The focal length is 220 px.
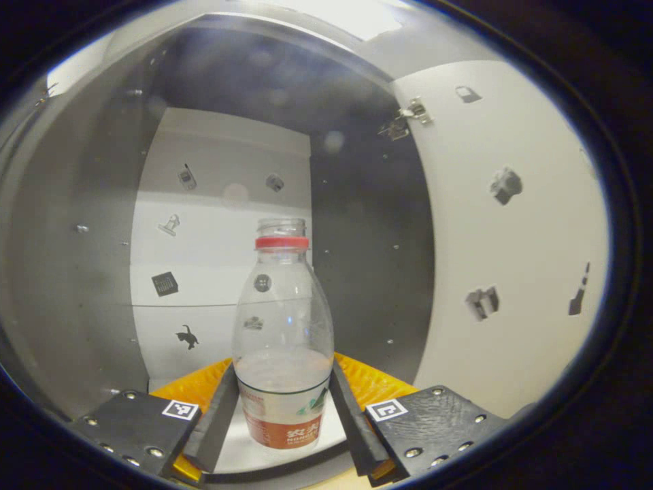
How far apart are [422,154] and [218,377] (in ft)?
1.18

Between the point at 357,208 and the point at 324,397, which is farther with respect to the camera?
the point at 357,208

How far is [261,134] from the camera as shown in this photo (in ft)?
1.47

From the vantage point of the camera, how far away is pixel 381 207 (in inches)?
13.59

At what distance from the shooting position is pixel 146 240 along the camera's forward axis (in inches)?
10.86

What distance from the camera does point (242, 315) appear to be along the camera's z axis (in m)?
0.11

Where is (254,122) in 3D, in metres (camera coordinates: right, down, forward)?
(-0.160, -0.344, 0.434)

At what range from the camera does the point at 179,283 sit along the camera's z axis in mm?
308

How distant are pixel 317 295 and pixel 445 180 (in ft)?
0.79

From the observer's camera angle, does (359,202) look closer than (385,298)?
No

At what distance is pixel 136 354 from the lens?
0.20 meters

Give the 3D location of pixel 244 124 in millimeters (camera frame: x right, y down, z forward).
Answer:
(-180, -334, 420)

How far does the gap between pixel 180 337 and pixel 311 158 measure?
0.55 m

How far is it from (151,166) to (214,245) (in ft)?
0.73

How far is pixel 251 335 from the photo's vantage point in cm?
10.0

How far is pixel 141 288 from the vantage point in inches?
10.20

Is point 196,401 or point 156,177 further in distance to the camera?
point 156,177
